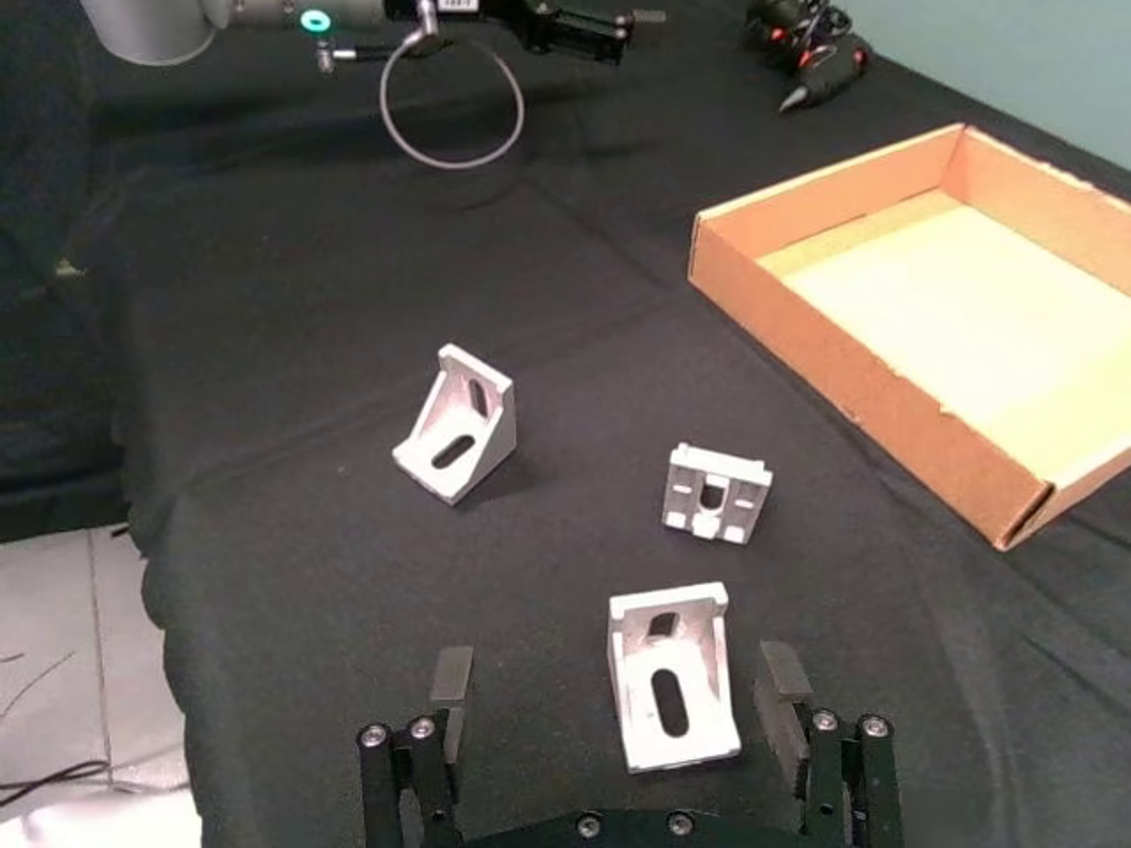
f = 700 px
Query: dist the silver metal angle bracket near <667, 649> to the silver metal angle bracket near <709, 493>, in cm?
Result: Approximately 6.0 cm
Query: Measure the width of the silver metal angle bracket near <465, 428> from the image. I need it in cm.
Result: Approximately 3.9 cm
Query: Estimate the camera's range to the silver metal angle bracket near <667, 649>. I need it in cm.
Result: Approximately 22.8 cm
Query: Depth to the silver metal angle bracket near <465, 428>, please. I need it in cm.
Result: Approximately 29.5 cm
